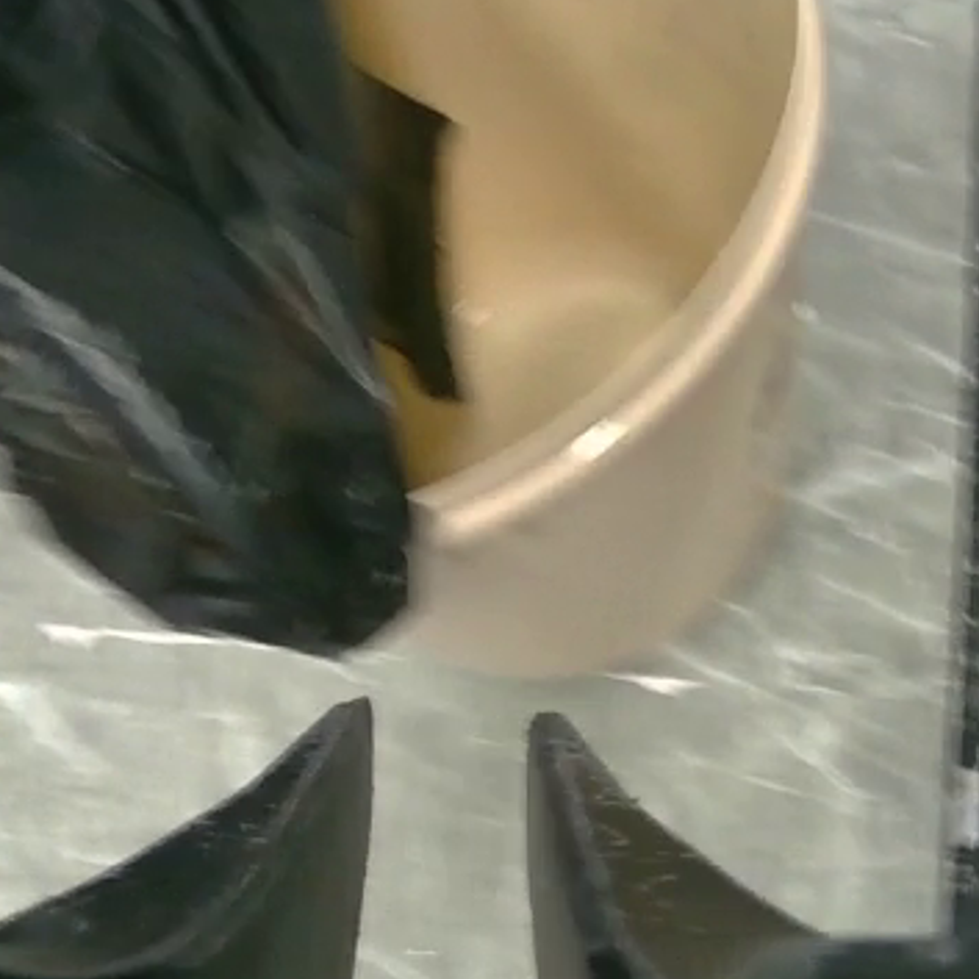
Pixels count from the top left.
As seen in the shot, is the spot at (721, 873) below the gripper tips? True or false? true
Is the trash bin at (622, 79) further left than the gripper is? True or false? false
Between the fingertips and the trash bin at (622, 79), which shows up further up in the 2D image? the trash bin at (622, 79)
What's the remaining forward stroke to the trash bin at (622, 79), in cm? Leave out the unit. 30.5
